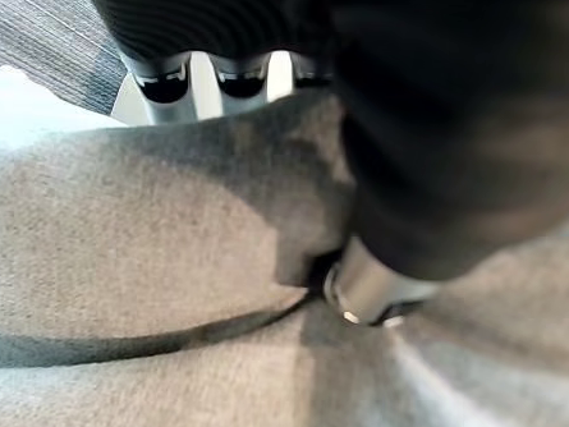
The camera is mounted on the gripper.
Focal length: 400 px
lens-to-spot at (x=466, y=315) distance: 102 millimetres
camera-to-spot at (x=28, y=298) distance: 85 millimetres
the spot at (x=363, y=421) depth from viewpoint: 93 millimetres
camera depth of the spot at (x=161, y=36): 87 millimetres
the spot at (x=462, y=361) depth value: 101 millimetres
